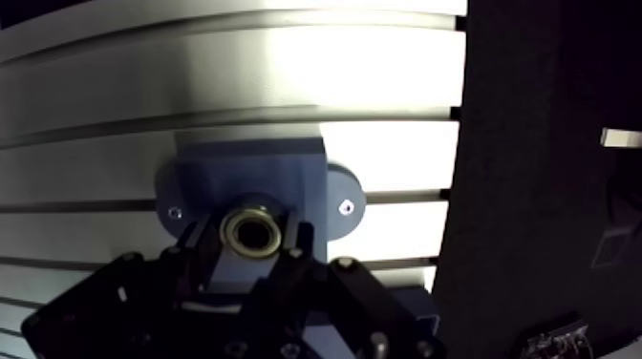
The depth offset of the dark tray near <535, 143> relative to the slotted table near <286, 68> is 104.0 centimeters.
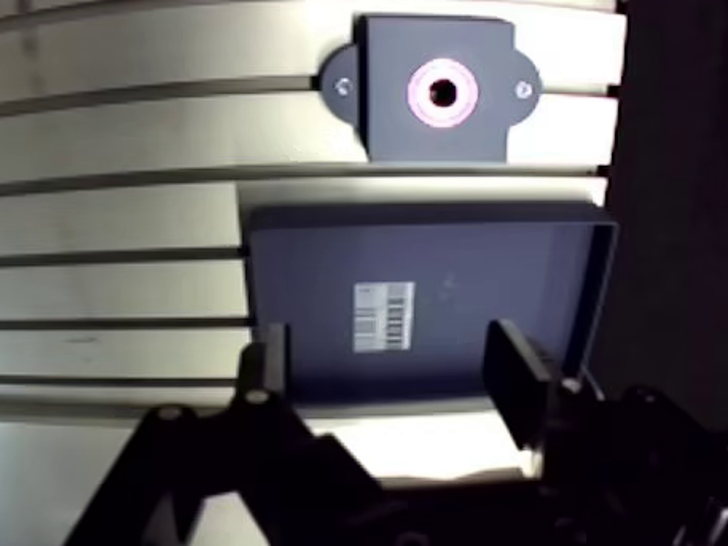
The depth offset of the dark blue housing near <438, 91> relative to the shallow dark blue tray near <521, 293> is -8.2 centimeters.
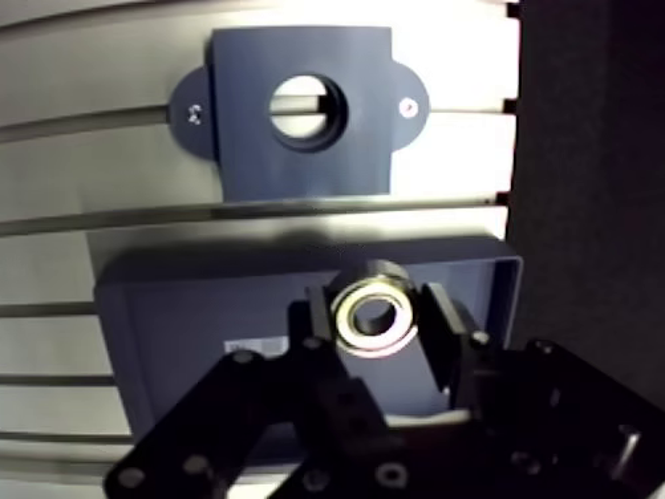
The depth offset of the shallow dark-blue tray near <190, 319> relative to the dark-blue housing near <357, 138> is 4.2 centimeters.
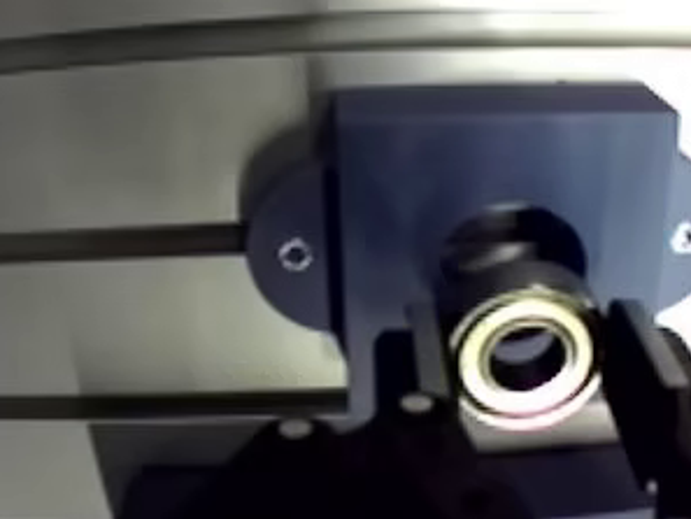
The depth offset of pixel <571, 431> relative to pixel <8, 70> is 4.8 centimeters.
